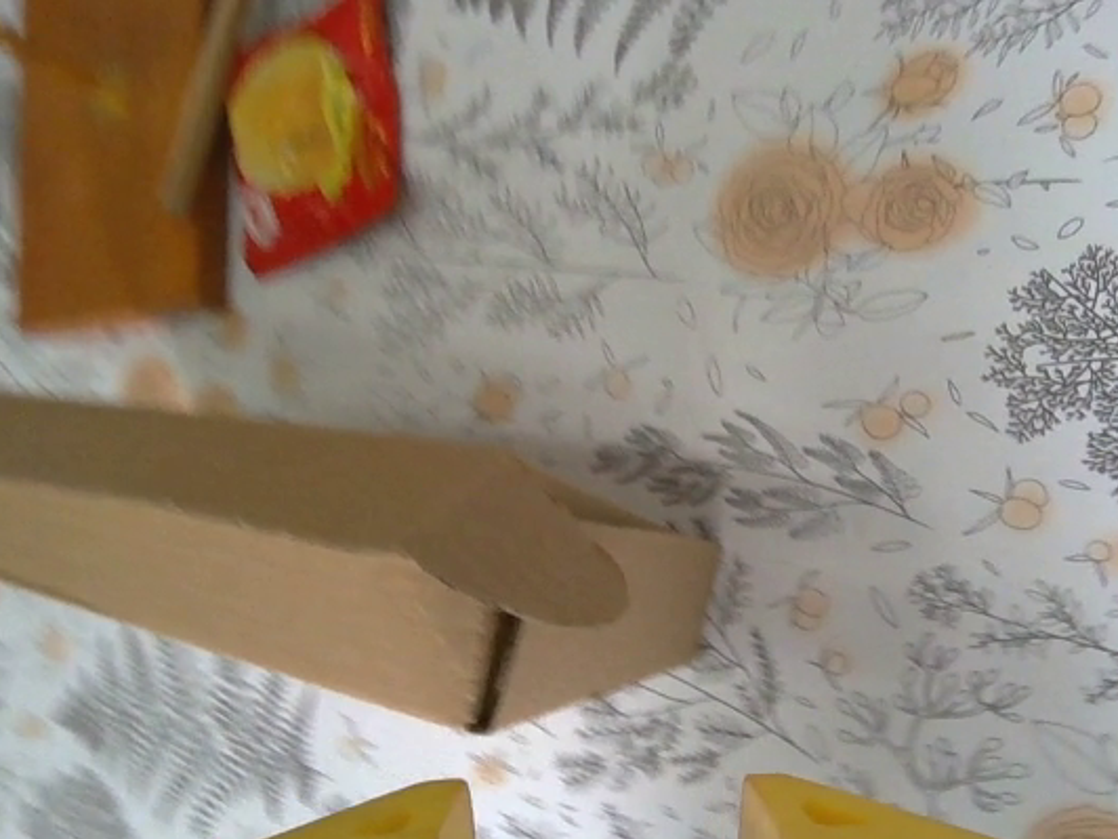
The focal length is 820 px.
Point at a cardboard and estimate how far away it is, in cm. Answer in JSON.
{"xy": [429, 579], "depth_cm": 12.2}
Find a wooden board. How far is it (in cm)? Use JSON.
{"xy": [108, 257], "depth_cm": 36.4}
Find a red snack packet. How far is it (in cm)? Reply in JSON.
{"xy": [312, 106], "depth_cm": 32.7}
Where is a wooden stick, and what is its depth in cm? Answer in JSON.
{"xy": [204, 95], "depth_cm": 33.5}
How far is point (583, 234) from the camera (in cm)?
29.5
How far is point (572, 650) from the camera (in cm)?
17.1
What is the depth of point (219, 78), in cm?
33.7
